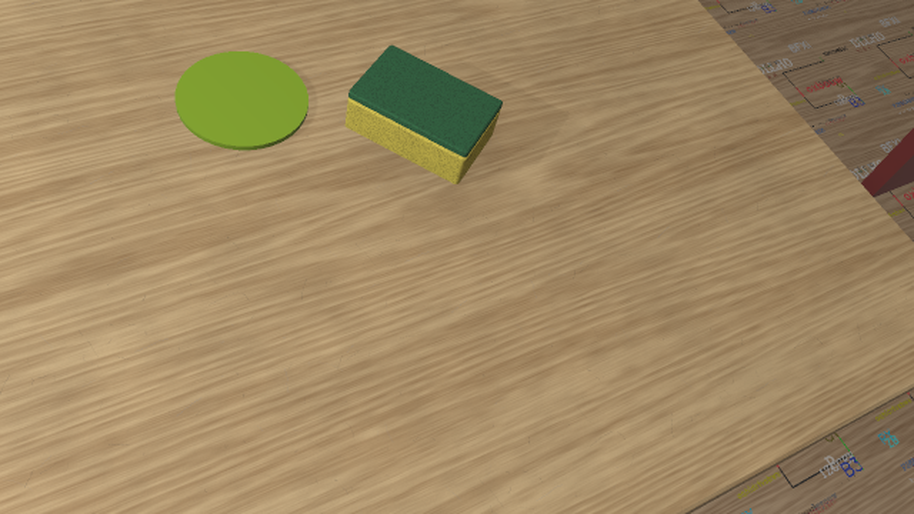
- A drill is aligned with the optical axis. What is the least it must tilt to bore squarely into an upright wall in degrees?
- 55 degrees
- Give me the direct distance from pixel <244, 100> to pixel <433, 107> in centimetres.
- 12.9 cm
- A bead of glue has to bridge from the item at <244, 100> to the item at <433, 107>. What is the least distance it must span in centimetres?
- 2.7 cm
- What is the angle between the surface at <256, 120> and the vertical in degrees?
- 90 degrees
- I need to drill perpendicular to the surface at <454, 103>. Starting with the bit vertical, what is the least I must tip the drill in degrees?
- 0 degrees
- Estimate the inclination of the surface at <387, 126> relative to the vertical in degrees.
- 1 degree
